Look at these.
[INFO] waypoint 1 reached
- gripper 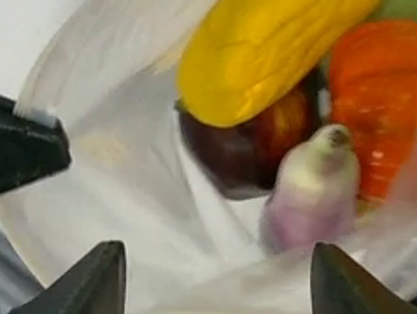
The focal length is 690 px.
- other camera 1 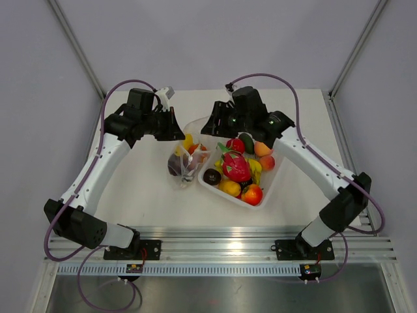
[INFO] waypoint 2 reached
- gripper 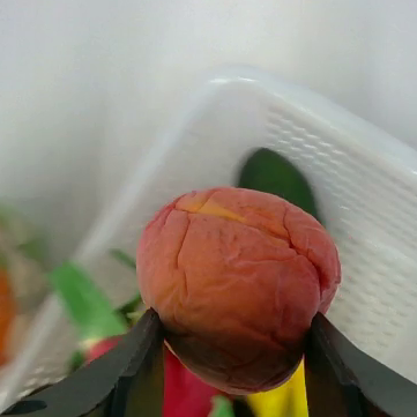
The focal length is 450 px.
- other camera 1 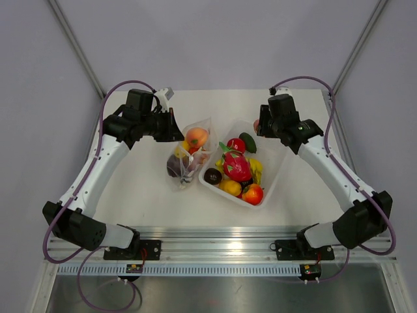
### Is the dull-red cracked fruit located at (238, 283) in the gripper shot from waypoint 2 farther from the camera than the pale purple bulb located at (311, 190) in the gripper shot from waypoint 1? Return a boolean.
false

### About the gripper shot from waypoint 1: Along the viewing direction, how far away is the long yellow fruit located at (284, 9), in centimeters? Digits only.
28.9

